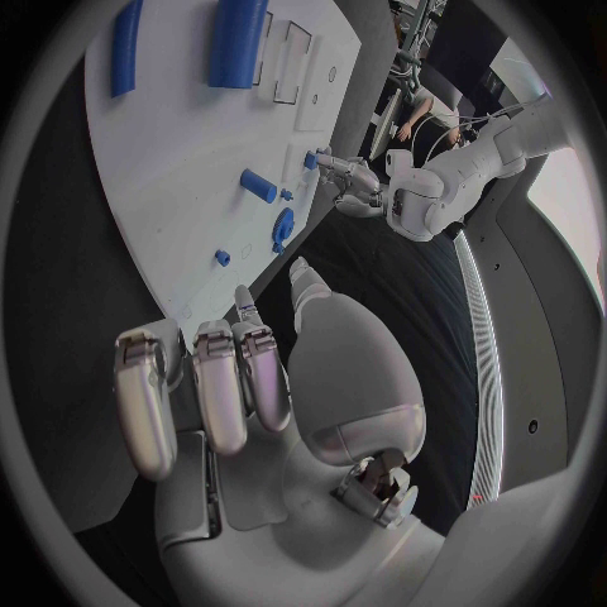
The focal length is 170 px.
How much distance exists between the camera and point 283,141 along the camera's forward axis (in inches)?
7.32

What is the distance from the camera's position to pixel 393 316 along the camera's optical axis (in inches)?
38.02

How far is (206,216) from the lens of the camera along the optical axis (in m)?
0.14

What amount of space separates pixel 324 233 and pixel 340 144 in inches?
27.70

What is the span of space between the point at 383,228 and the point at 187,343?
1669 millimetres

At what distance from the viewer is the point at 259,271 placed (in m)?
0.34

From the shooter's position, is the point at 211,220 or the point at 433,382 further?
the point at 433,382

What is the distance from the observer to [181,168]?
0.09 meters

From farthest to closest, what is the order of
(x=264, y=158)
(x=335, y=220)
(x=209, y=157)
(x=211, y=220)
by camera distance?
1. (x=335, y=220)
2. (x=264, y=158)
3. (x=211, y=220)
4. (x=209, y=157)

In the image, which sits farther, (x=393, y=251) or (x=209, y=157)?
(x=393, y=251)

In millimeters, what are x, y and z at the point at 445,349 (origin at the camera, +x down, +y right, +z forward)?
(287, 1140, 1005)

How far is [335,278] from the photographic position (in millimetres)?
942

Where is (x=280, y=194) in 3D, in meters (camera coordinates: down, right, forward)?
(-0.143, -0.031, 0.254)

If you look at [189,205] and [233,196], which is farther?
[233,196]

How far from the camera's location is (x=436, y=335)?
1.04m

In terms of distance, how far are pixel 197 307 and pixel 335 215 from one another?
1223 mm

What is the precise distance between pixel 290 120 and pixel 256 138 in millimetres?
68

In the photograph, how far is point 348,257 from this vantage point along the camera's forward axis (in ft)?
3.46

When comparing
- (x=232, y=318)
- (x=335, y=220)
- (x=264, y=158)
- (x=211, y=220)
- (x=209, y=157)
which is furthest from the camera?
(x=335, y=220)

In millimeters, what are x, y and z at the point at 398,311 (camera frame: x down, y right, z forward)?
(43, 657, 1000)

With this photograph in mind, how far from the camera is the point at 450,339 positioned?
1079 millimetres

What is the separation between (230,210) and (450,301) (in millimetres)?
2040

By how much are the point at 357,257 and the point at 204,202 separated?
3.560 ft
